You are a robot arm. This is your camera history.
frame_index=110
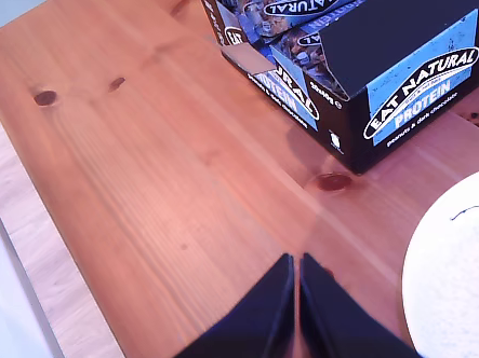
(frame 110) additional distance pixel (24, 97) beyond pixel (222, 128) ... 12.2 centimeters
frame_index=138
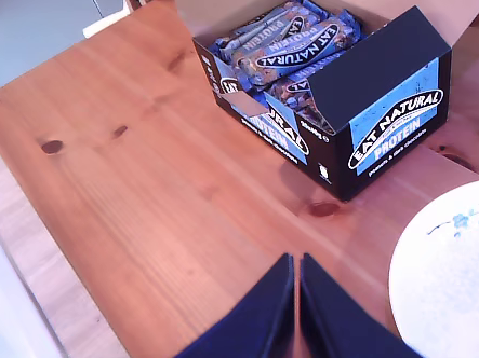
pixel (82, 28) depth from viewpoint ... 214.8 centimeters
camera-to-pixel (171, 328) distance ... 40.7 centimeters
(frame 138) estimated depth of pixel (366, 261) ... 39.4 centimeters
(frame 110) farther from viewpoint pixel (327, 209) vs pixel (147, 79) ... pixel (147, 79)
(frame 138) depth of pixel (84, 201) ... 54.0 centimeters
